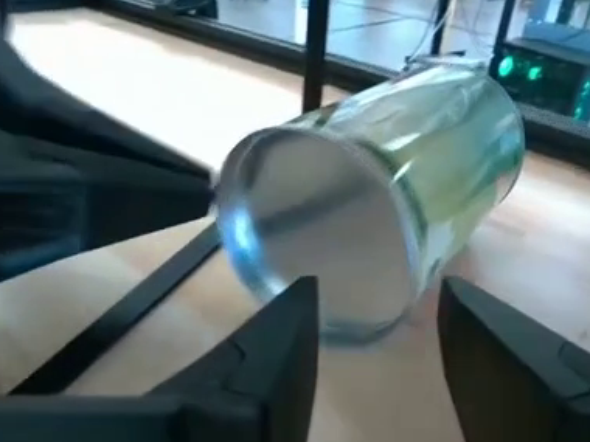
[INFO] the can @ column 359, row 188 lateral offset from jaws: 3 millimetres left
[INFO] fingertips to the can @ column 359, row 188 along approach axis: 50 millimetres
